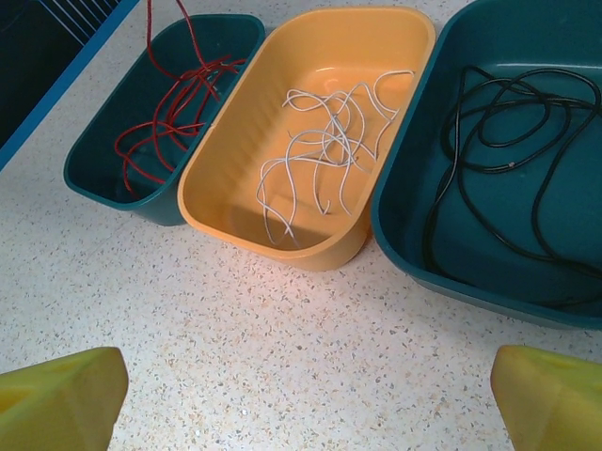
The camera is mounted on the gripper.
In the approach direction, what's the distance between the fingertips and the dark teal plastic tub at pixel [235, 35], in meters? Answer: Approx. 0.399 m.
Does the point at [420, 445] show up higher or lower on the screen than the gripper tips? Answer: The point at [420, 445] is lower in the image.
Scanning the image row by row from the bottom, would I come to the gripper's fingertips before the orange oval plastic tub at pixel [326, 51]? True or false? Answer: True.
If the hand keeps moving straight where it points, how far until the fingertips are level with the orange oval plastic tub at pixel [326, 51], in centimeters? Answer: I'd say 35.0 cm.
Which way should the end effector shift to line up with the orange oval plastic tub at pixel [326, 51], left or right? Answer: Hmm, right.
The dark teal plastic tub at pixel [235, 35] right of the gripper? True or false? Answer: False.
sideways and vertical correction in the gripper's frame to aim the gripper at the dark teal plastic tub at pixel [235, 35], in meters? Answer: Move 0.079 m to the left and 0.086 m up.
